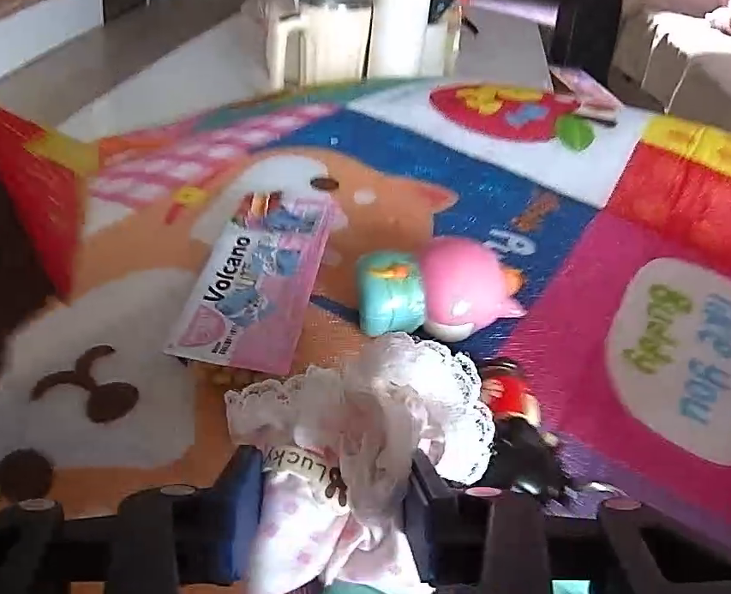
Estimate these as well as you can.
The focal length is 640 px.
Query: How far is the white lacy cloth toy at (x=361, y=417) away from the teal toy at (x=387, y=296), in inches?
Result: Somewhere around 4.8 inches.
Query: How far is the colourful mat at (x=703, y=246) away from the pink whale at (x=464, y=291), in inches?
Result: Somewhere around 8.2 inches.
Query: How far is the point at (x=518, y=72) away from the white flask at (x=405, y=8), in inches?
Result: Somewhere around 15.3 inches.
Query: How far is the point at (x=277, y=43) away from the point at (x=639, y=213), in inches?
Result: Somewhere around 18.8 inches.
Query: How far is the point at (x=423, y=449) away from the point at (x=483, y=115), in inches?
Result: Somewhere around 14.7 inches.
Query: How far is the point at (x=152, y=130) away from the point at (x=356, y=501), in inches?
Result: Somewhere around 23.5 inches.
